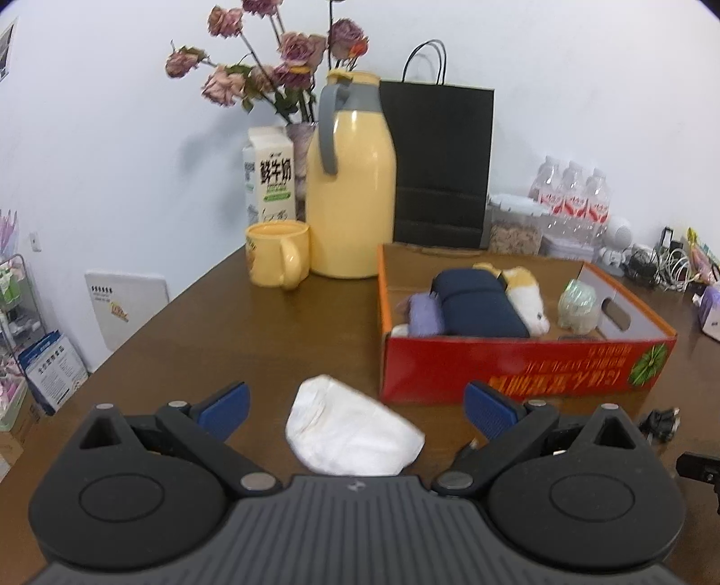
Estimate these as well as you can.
In this photo, the way the yellow mug must go, left or right, to reach the plush toy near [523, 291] is right.
Vertical direction of the plush toy from the box near [268, 151] in the frame: down
In the frame, the plush toy relative to the box near [268, 151] is on the right.
The vertical direction in the picture that takes the yellow mug to the box near [268, 151] is up.
